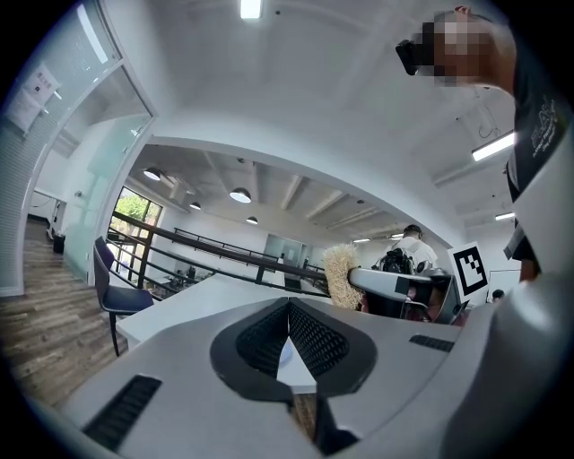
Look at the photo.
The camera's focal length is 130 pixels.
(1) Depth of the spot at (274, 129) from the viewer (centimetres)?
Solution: 165.8 cm
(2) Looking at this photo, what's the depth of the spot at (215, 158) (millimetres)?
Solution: 4073 mm
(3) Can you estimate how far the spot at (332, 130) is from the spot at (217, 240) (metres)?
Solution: 7.085 m
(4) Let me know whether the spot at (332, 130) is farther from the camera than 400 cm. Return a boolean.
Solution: false
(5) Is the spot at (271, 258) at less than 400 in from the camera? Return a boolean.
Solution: true
